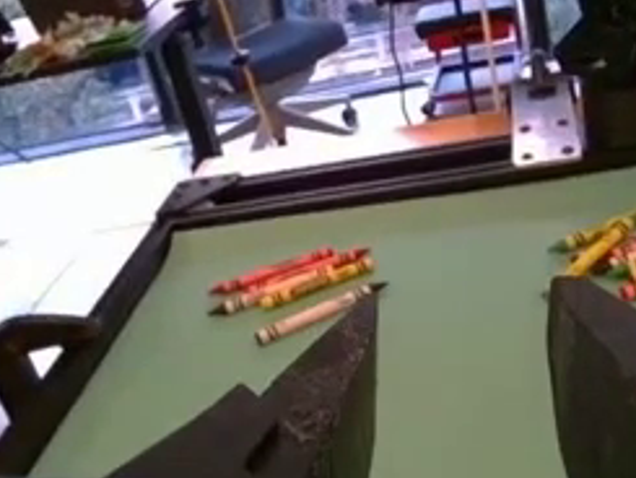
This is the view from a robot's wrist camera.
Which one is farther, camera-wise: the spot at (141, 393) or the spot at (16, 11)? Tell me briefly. The spot at (16, 11) is further.
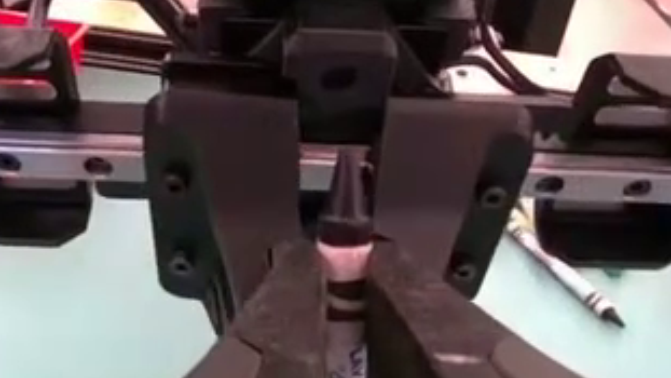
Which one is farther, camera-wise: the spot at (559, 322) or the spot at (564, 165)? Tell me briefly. The spot at (559, 322) is further.
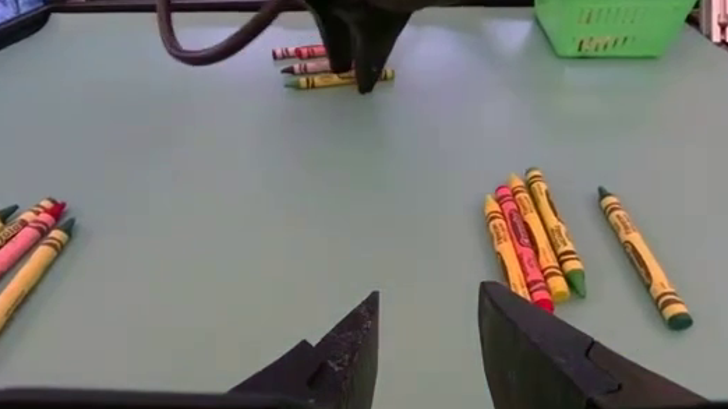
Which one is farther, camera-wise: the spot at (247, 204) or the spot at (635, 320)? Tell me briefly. The spot at (247, 204) is further.
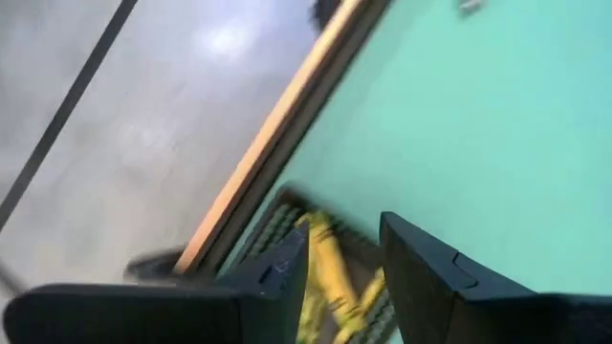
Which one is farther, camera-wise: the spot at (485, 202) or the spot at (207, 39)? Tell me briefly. The spot at (207, 39) is further.
